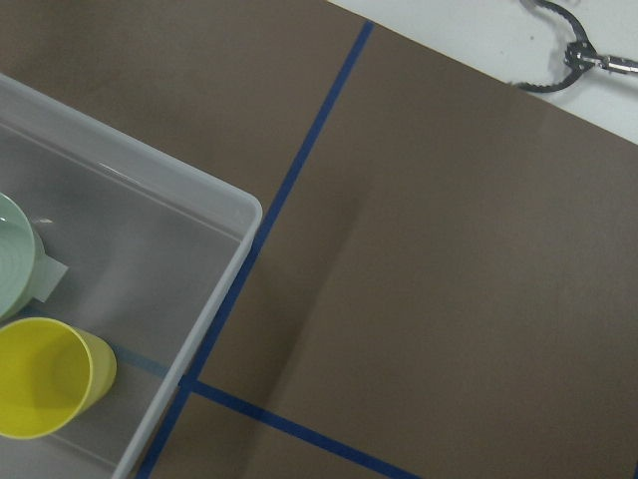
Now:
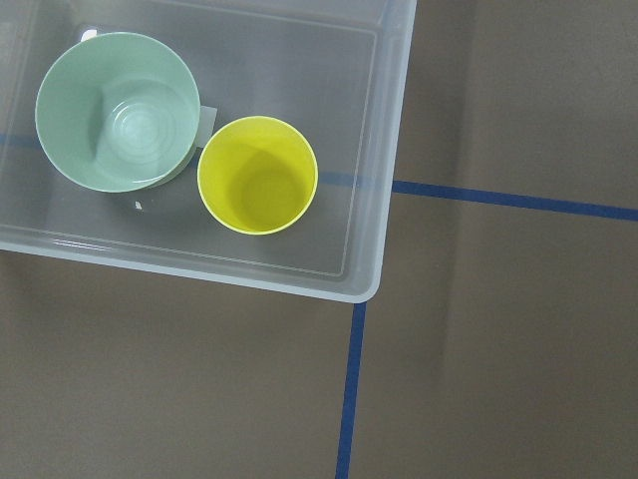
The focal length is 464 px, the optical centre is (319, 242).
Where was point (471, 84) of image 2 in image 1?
[312, 316]
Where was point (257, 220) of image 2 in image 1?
[61, 388]
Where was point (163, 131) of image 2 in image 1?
[10, 273]
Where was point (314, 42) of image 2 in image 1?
[183, 233]
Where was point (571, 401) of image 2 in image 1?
out of view
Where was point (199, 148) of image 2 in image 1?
[34, 300]
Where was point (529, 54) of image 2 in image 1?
[374, 304]
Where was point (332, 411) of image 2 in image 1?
out of view
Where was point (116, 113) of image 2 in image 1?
out of view
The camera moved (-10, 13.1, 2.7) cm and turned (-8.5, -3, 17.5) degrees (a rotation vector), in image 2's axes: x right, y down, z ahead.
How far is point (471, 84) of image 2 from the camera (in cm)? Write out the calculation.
Same point in image 1: (312, 316)
Lens distortion: small
With the camera's turn undone = (312, 316) rotated by (8.5, 3, -17.5) degrees = (348, 243)
Shift in y = 243 - 84 = 159 px
Pixels from centre = 243 - 242 = 1 px
Depth = (focal length * move down - pixels from centre * move ahead) / shift = (464 * 13.1 - 1 * 2.7) / 159 = (6078.4 - 2.7) / 159 = 6075.7 / 159 = 38.2 cm
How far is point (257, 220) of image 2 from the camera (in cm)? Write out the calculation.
Same point in image 1: (61, 388)
Lens distortion: small
With the camera's turn undone = (61, 388) rotated by (8.5, 3, -17.5) degrees = (144, 375)
Shift in y = 375 - 220 = 155 px
Pixels from centre = 375 - 242 = 133 px
Depth = (focal length * move down - pixels from centre * move ahead) / shift = (464 * 13.1 - 133 * 2.7) / 155 = (6078.4 - 359.1) / 155 = 5719.3 / 155 = 36.9 cm
